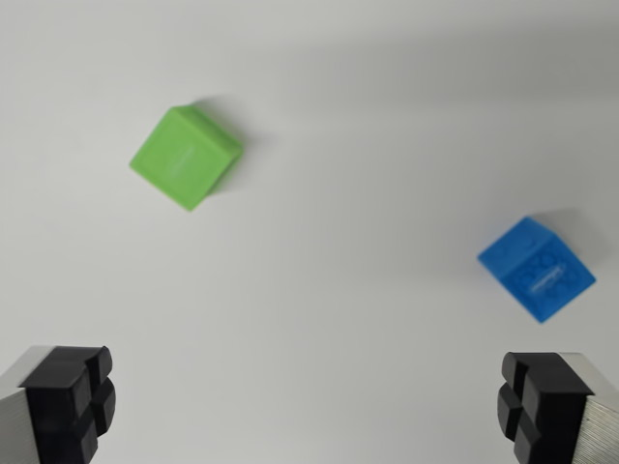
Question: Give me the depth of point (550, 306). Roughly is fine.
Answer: 38 centimeters

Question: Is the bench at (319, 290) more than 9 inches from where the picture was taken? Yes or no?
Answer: yes

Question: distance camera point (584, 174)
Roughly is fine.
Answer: 40 centimeters

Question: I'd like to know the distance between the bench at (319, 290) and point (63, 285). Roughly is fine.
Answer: 23 centimeters

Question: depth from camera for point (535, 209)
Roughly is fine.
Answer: 41 centimeters

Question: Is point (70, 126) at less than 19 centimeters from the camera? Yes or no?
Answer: no

